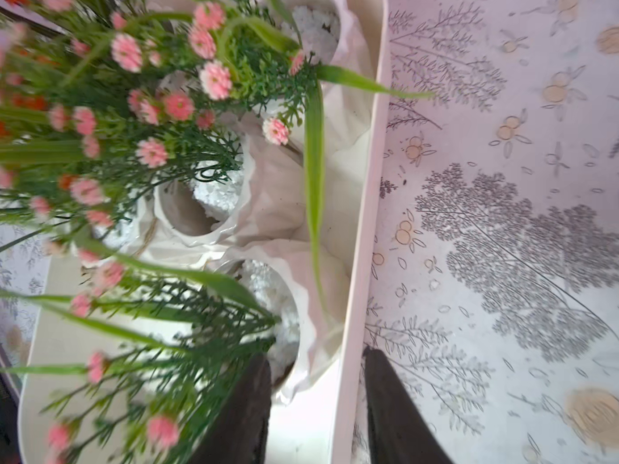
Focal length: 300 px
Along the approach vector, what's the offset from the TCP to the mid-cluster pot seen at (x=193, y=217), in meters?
0.128 meters.

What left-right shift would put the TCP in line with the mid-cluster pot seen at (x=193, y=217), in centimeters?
9.0 centimeters left.

